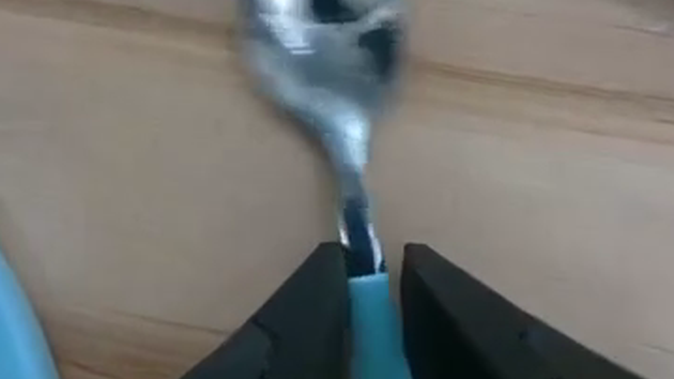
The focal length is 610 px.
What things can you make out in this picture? Spoon, black gripper fingers, wooden surface, light blue object
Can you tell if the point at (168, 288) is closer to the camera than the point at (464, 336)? No.
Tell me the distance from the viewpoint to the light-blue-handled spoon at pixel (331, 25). 10.8 cm.
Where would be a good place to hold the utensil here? By its handle
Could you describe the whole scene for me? A metal spoon with a light blue handle lies over a pale wooden surface, with two black gripper fingers on either side of the handle. Part of a light blue object with a curved edge shows at the lower left. The picture is a bit blurry, especially around the spoon's bowl.
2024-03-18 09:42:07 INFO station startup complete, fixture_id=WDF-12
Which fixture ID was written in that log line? WDF-12
